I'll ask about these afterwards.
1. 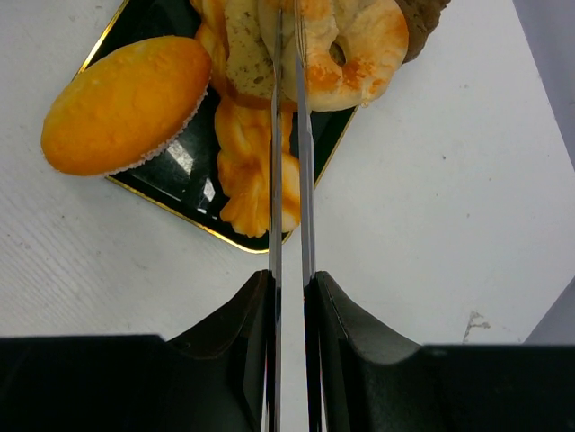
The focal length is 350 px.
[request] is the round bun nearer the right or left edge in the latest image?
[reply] left
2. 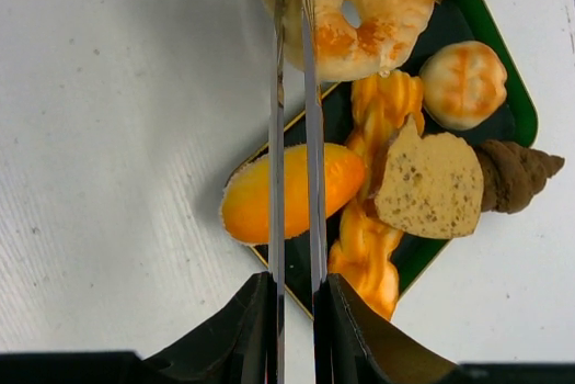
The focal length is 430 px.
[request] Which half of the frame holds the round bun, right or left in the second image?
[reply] right
